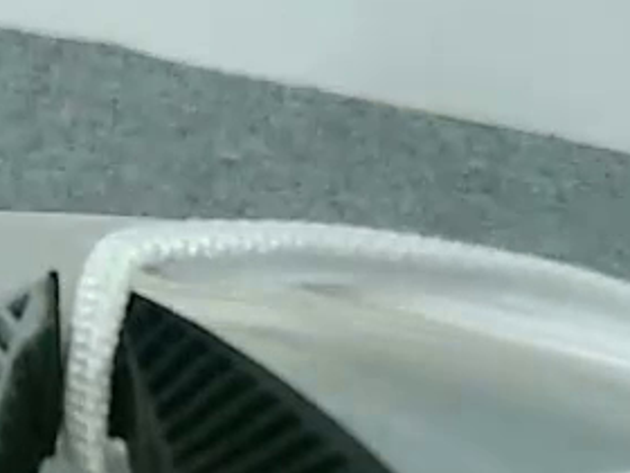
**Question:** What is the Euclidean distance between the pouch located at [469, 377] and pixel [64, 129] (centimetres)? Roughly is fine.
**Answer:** 30cm

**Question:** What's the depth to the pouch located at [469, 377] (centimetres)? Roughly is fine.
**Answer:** 16cm

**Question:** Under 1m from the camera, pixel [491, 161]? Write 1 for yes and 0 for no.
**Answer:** 1

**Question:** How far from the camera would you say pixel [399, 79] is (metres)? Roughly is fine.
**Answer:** 0.52m

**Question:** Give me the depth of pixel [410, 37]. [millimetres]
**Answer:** 516mm

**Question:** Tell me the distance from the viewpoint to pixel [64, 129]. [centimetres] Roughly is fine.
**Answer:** 42cm

